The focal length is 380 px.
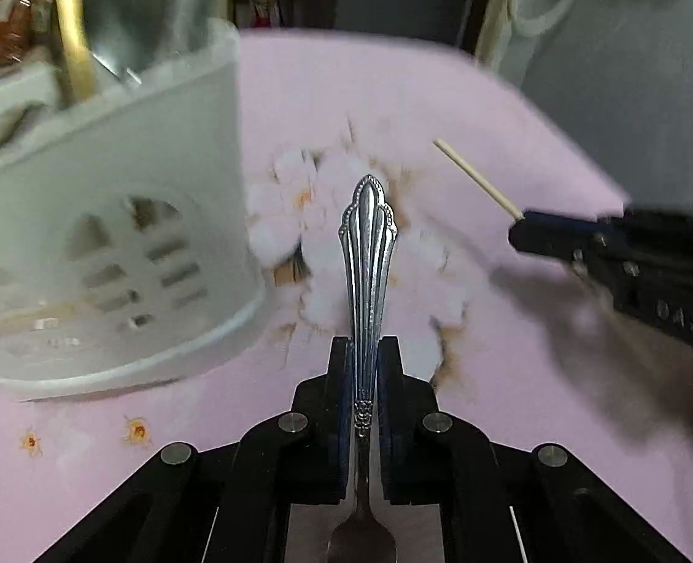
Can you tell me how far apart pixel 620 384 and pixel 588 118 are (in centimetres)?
82.2

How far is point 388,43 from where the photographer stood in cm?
43.1

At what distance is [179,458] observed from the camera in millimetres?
72

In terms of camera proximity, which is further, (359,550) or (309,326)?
(309,326)

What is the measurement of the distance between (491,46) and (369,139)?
852 millimetres

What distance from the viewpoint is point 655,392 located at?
0.183 metres

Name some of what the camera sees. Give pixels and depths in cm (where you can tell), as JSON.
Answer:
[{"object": "silver fork", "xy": [366, 256], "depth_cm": 15.3}, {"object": "white utensil caddy", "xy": [81, 232]}, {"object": "gold-coloured utensil", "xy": [73, 40]}, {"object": "chopstick", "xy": [476, 177]}]

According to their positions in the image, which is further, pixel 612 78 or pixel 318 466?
pixel 612 78

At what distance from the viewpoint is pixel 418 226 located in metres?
0.244

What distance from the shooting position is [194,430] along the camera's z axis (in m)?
0.157

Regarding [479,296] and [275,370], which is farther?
[479,296]

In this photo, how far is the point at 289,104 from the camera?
12.07 inches

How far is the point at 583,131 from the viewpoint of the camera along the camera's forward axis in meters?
0.753

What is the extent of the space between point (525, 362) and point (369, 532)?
0.138 meters

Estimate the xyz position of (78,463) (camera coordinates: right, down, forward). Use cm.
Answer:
(-13.2, 9.2, 13.5)

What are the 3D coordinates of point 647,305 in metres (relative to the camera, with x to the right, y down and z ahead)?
(0.127, 0.013, 0.122)

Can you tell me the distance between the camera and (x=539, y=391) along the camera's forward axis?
0.183m

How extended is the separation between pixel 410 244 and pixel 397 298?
44 mm
